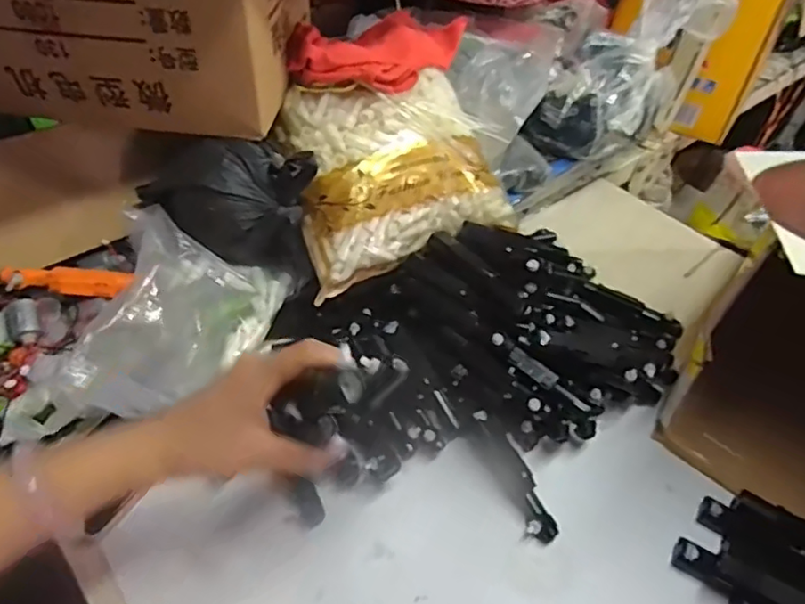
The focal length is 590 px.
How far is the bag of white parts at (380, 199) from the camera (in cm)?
61.0
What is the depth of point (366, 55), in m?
0.607
